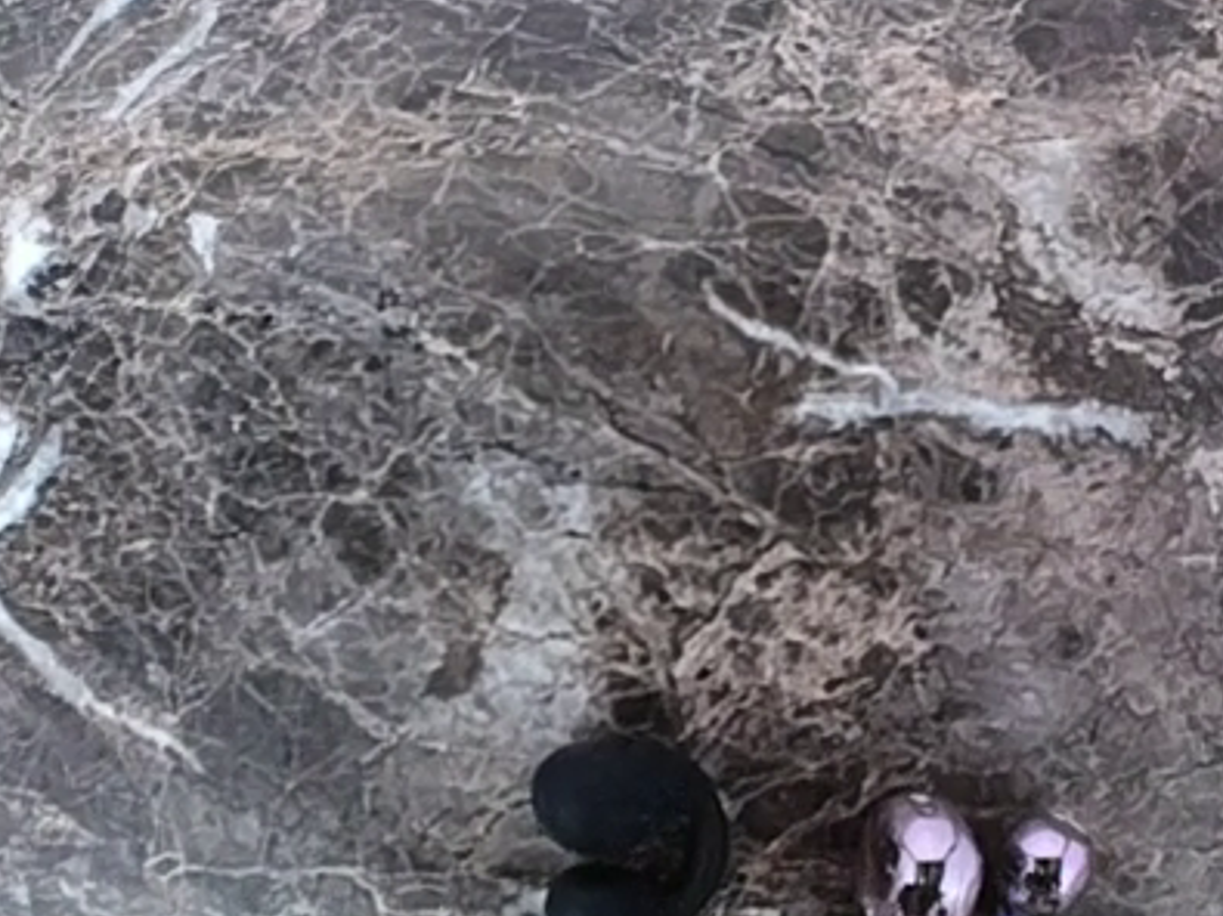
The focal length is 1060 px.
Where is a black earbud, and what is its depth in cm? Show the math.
Position in the image: (620, 803)
Endpoints: (573, 852), (727, 835)
Apparent size = √((727 − 573)² + (852 − 835)²) = 155 px
Actual size ≈ 1.8 cm
Depth = focal length × actual size ÷ apparent size = 1060 × 1.8 ÷ 155 = 12.3 cm
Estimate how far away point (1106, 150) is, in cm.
13.6
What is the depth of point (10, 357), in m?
0.133
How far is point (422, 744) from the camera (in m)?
0.125
